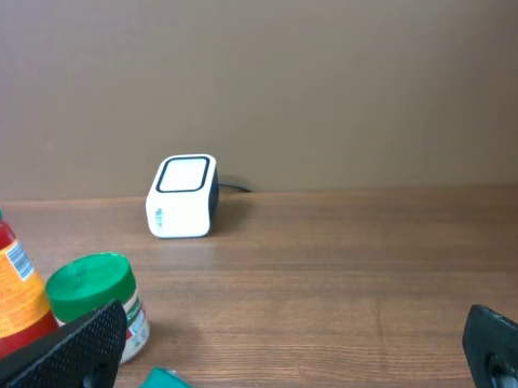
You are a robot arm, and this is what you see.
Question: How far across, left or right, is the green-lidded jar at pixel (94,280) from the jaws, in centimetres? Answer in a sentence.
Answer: The left/right displacement of the green-lidded jar at pixel (94,280) relative to the tool tip is 16.8 centimetres left.

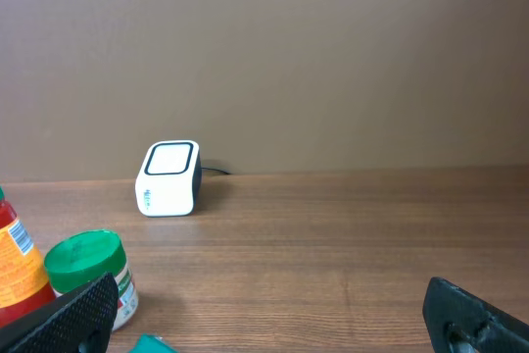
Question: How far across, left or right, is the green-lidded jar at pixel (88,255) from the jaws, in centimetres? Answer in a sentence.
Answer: The left/right displacement of the green-lidded jar at pixel (88,255) relative to the tool tip is 16.8 centimetres left.

